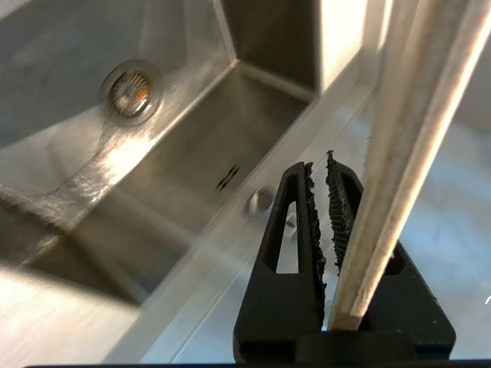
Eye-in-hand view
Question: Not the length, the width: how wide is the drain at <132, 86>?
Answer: roughly 10.6 centimeters

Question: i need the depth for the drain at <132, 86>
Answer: Maybe 55.1 centimeters.

